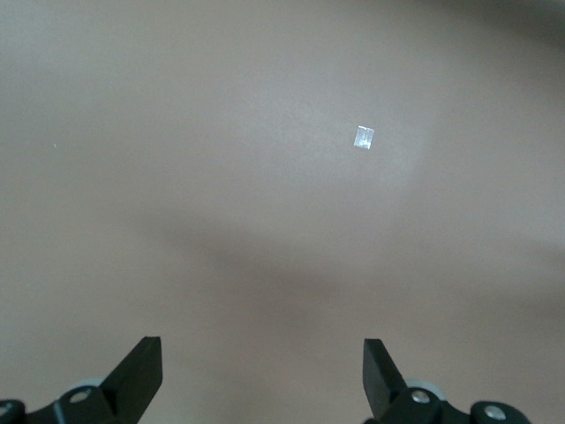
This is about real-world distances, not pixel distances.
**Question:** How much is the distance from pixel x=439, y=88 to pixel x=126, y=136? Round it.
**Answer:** Approximately 0.47 m.

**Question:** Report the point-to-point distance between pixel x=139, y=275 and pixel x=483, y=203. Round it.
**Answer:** Approximately 0.55 m.

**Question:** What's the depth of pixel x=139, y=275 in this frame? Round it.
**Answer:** Approximately 0.55 m.

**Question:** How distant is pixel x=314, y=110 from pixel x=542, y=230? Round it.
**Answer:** Approximately 0.40 m.

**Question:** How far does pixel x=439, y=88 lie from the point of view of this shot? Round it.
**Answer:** Approximately 0.50 m.

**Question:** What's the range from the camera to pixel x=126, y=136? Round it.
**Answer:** Approximately 0.52 m.

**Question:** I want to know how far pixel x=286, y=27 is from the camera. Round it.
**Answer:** Approximately 0.50 m.

